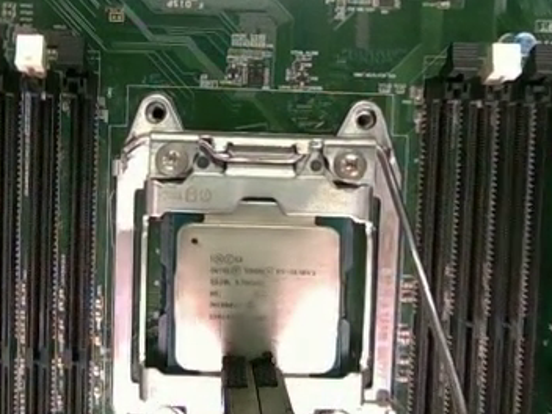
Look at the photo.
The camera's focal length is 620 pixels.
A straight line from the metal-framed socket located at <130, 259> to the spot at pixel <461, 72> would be ten centimetres long.
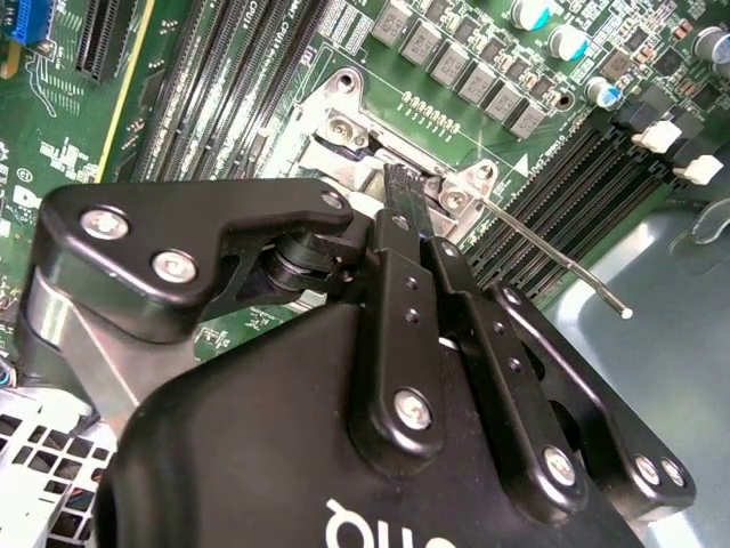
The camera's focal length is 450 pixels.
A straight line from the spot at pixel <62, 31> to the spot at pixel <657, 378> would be twenty-two centimetres long.
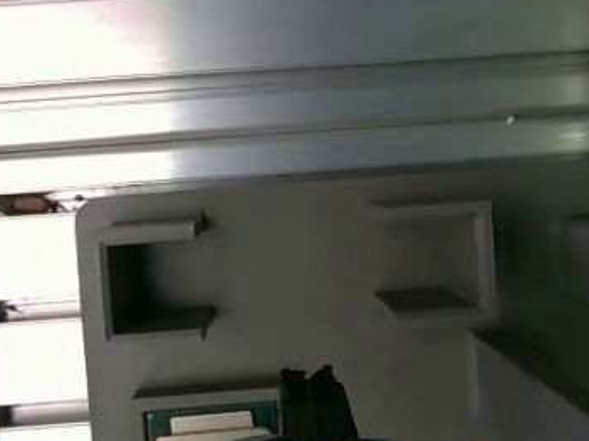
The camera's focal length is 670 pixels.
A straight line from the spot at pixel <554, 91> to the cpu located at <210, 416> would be eighteen centimetres long.
